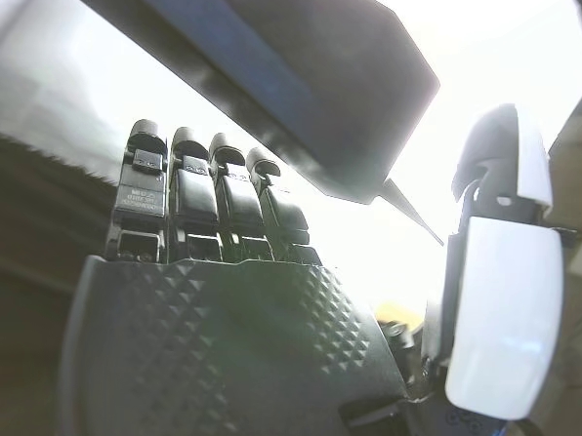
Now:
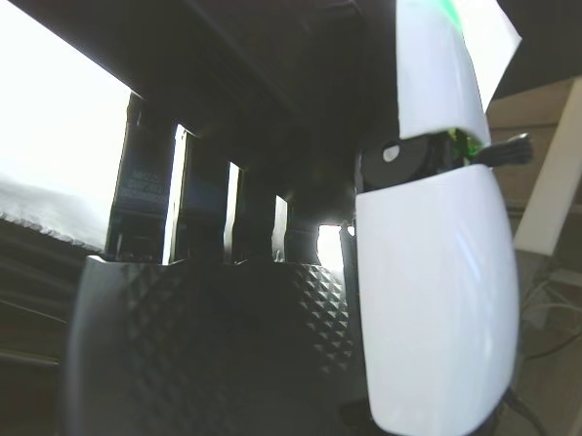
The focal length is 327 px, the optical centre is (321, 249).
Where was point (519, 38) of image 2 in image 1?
out of view
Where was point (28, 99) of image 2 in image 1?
[168, 100]
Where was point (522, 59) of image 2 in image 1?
out of view
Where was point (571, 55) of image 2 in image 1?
out of view
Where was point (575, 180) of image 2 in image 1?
out of view
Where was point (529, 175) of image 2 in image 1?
out of view
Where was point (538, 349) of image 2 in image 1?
out of view
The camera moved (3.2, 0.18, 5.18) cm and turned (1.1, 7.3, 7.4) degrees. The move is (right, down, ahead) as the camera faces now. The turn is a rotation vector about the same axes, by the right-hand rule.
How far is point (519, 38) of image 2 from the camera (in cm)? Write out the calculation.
Match in image 1: out of view, so can't triangulate
Depth by eye ≈ 70.0 cm
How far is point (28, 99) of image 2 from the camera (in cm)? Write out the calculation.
Match in image 1: (168, 100)
Lens distortion: too large to triangulate
Depth by eye ≈ 28.5 cm
